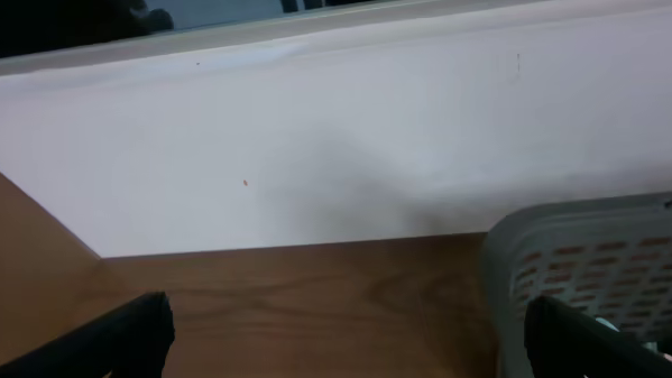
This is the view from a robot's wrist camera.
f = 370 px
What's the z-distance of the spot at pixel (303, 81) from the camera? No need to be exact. About 419 mm.
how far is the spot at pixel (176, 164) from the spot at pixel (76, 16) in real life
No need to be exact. About 215 mm.
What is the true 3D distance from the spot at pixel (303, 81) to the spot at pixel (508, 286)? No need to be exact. About 299 mm.
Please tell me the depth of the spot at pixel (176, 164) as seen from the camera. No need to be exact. About 523 mm.
